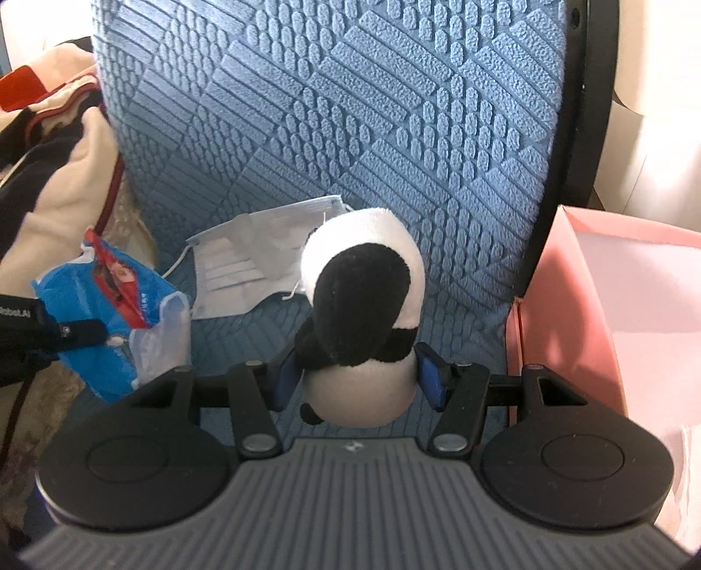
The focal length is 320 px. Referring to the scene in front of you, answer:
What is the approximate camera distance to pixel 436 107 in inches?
6.60

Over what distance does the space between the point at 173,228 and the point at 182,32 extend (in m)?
0.190

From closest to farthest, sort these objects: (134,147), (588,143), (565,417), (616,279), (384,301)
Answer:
1. (565,417)
2. (384,301)
3. (588,143)
4. (616,279)
5. (134,147)

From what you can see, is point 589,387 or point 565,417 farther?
point 589,387

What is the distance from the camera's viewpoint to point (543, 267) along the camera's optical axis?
17.8 cm

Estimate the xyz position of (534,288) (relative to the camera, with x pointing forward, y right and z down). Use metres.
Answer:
(0.193, 0.117, 0.013)

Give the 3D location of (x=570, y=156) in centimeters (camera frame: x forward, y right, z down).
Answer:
(15.4, 12.6, -6.7)

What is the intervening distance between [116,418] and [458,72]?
0.203 metres

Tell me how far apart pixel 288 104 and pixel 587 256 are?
0.702 ft

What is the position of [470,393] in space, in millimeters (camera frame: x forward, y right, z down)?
(75, 29, 31)

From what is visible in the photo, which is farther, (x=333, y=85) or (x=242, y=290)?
(x=242, y=290)

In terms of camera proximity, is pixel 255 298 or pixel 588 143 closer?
pixel 588 143

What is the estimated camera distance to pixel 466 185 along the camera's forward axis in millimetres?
194

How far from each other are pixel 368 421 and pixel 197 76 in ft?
0.790

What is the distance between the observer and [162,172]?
0.821 ft

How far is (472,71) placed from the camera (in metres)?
0.144

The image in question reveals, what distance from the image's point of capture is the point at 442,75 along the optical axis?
15.2 centimetres

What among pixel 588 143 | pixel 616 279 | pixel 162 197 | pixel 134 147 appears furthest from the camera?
pixel 162 197

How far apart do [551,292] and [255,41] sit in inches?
9.27

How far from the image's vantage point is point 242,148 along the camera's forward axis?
0.225 metres

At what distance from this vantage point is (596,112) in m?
0.131

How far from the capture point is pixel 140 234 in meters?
0.291

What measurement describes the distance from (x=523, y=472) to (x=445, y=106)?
17.7cm
